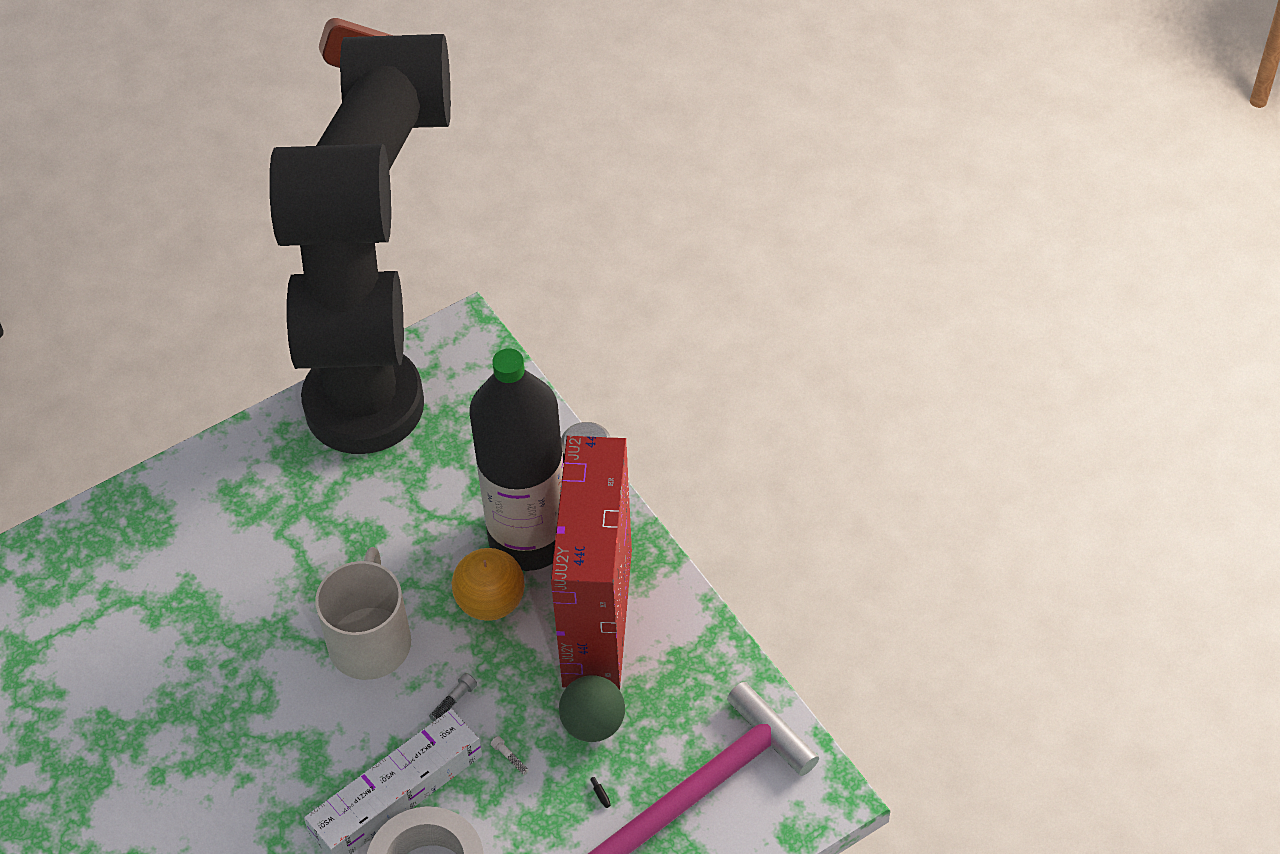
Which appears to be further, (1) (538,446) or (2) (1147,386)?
(2) (1147,386)

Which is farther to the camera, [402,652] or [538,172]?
[538,172]

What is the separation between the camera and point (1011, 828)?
2853 mm

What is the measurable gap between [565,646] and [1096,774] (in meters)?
1.001

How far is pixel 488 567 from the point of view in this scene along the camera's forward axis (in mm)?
2268

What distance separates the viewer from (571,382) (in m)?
3.292

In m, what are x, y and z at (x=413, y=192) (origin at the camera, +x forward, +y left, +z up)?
(3.521, 0.362, 0.375)

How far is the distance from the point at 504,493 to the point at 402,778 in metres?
0.302

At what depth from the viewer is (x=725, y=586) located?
3.077 m

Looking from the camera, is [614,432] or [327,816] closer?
[327,816]

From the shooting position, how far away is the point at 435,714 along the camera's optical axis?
2233 mm

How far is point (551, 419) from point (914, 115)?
160.1 centimetres

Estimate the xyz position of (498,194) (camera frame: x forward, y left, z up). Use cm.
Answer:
(351.4, 22.6, 37.1)

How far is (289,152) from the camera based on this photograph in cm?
224.2

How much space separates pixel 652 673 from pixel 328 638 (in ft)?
1.094

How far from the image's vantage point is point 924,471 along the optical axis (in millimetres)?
3183

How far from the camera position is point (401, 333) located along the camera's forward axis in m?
2.376
